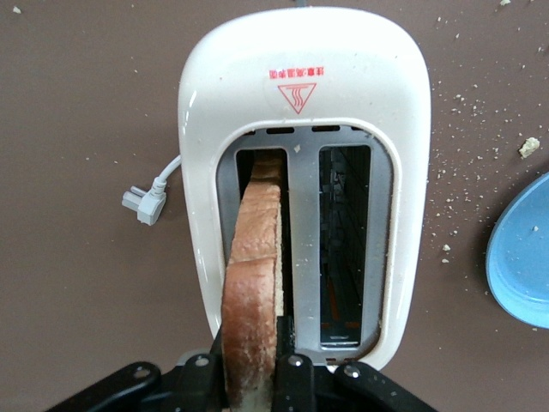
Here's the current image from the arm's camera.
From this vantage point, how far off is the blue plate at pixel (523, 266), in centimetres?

Around 35.3 cm.

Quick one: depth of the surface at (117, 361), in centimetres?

Around 43.3 cm.

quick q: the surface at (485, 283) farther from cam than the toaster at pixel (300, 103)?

Yes.

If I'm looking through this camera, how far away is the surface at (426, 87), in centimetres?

Around 15.4 cm.

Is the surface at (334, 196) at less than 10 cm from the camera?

No.

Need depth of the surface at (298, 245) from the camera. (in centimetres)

Around 18.4 cm.

